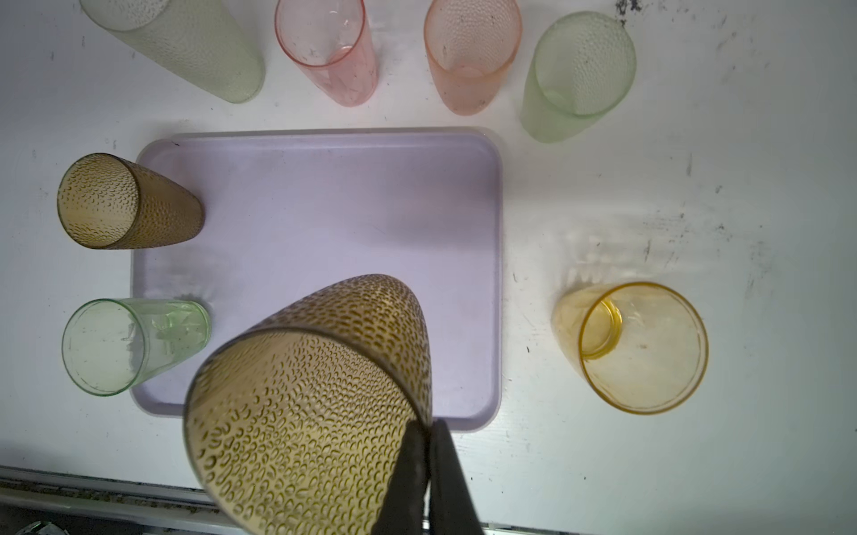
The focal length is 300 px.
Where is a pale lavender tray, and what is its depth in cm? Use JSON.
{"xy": [326, 208], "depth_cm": 30.9}
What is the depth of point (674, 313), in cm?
20.9
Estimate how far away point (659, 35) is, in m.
0.290
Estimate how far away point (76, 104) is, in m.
0.336
